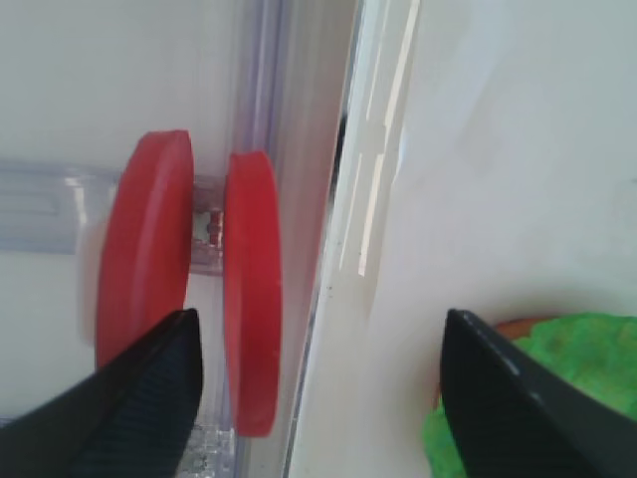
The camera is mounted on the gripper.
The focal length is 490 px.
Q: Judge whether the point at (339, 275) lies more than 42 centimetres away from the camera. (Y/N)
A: N.
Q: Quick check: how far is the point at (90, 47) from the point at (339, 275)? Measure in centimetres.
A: 12.1
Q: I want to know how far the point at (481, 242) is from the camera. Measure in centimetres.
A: 19.8
